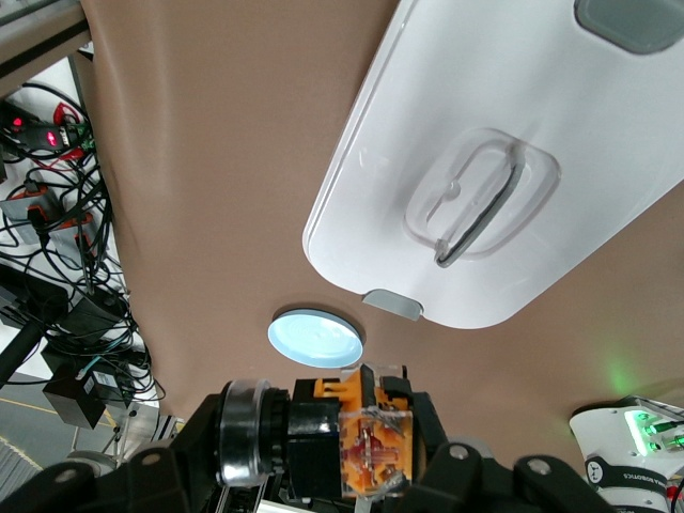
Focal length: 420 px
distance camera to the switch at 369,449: 13.0 cm
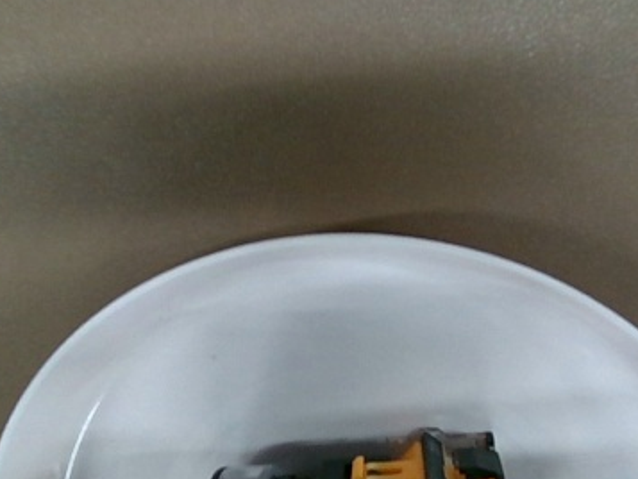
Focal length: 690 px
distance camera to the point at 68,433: 16.9 cm
